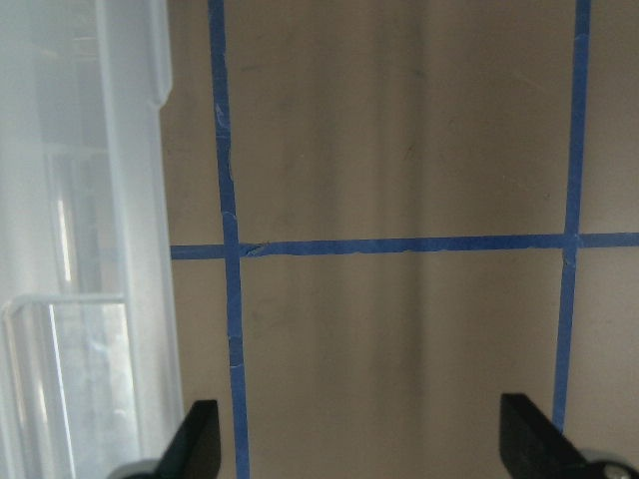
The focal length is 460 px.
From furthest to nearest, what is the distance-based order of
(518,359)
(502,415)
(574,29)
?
(518,359) > (574,29) > (502,415)

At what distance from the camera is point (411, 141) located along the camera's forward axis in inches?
12.17

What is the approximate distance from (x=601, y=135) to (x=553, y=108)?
0.039 meters

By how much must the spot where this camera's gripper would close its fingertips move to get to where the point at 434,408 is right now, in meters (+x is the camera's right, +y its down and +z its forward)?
(0.072, 0.067, 0.182)

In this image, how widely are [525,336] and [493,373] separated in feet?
0.116

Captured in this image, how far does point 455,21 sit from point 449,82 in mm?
38

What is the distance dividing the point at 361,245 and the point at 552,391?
180 mm

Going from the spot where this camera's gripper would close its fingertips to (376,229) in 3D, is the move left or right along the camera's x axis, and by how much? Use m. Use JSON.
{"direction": "right", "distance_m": 0.026}

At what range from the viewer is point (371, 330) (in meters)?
0.331

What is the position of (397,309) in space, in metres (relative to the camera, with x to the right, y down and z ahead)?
(0.054, 0.050, 0.329)

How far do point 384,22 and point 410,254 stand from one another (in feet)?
0.502

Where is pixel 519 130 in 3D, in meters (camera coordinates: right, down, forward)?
(0.132, -0.073, 0.310)

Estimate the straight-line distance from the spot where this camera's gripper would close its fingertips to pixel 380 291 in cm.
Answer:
17.0

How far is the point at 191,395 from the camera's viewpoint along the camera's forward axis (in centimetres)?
33.5

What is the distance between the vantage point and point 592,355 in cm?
33.8

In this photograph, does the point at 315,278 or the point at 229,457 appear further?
the point at 229,457

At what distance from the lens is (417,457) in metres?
0.349

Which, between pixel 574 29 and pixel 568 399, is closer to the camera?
pixel 574 29

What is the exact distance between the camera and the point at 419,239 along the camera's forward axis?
1.052ft

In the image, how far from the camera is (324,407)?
340 millimetres

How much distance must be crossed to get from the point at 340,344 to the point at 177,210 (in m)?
0.147

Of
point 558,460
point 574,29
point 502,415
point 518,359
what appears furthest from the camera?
point 518,359

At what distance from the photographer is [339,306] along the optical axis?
0.327 meters

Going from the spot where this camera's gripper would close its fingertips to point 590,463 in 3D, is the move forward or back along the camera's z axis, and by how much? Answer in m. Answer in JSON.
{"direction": "back", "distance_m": 0.054}

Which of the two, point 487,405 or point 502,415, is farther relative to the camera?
point 487,405

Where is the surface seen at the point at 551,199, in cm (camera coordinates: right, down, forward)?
(15.8, -2.8, 31.8)

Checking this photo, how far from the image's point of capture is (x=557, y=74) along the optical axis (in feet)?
0.998
